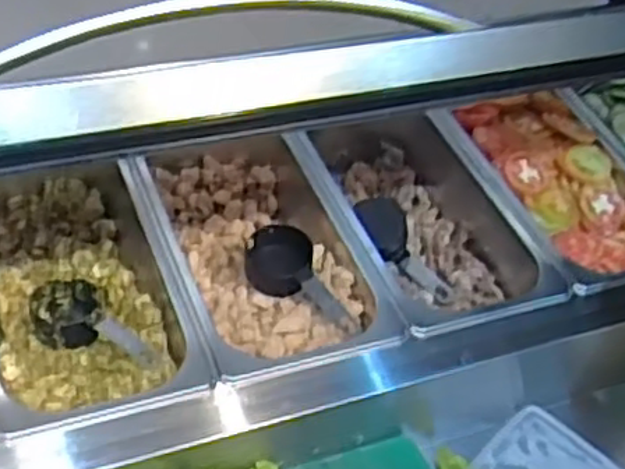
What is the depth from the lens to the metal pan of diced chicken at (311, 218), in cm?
83.8
